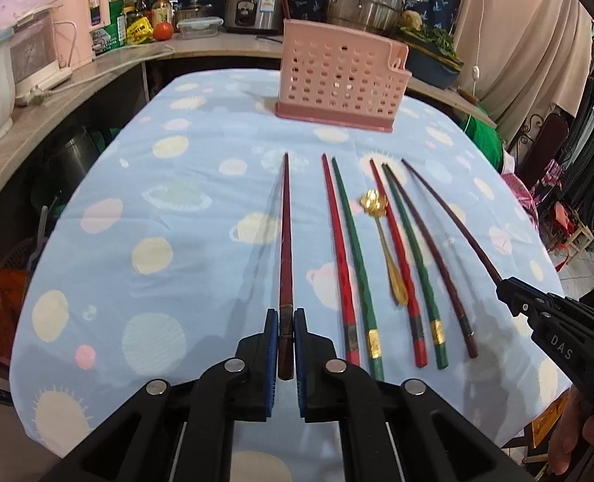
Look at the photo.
Input: Which of these two is further from the camera: the pink basket at (339, 83), pixel (98, 325)?
Output: pink basket at (339, 83)
Input: the dark maroon chopstick at (285, 245) further than 300 millimetres from cam
Output: no
Input: How distant is pixel (141, 98) from pixel (380, 374)? (in mm) Roughly is fine.
Output: 792
Input: What's the camera depth reading for pixel (155, 375)? (in mm) Roughly is fine.
Output: 127
Input: Tell me which of pixel (141, 98) and pixel (380, 374) is more distant from the lens.
Output: pixel (141, 98)
Input: Less than 800 millimetres from the camera: is that where pixel (80, 139) is?
Output: yes
Input: Between the pink basket at (339, 83) and pixel (98, 325), how far is it? (in mm) Roughly is fine.
Output: 375
Input: need distance the dark maroon chopstick at (285, 245) to pixel (141, 53)
(in mm) Roughly is fine.
Output: 577
